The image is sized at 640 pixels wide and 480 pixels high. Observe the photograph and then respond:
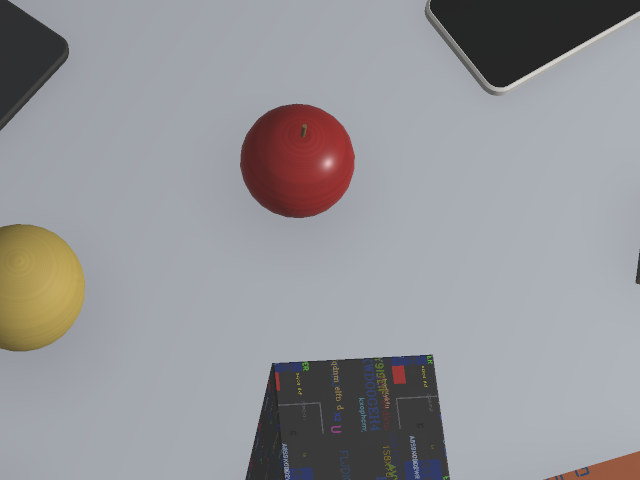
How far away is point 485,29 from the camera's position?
1.03m

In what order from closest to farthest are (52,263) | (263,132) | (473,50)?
(52,263)
(263,132)
(473,50)

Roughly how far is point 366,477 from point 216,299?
0.872 feet

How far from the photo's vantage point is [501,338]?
957 millimetres

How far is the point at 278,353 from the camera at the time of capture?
0.94 m

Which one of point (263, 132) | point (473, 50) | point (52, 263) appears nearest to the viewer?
point (52, 263)

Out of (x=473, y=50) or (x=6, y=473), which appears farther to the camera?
(x=473, y=50)

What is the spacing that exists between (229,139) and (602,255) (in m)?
0.22

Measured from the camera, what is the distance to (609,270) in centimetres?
98.3

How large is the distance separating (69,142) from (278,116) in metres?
0.13

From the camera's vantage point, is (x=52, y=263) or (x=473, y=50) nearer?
(x=52, y=263)

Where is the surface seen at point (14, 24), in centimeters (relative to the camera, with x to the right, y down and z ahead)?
(-17.7, -12.5, 100.0)

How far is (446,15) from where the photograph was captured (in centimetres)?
103.6

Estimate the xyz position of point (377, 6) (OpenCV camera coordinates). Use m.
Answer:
(0.035, -0.141, 1.043)

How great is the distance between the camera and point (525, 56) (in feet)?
3.38

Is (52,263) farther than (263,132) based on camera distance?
No

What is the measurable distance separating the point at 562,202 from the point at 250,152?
0.19m

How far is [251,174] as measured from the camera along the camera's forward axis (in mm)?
940

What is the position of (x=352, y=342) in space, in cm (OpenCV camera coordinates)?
(1.8, 5.6, 94.6)

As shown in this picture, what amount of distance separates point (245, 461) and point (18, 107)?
9.58 inches

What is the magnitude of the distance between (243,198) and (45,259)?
0.467 ft

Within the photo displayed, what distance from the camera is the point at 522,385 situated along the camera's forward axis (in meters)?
0.95

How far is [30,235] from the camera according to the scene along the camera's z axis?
0.89 meters
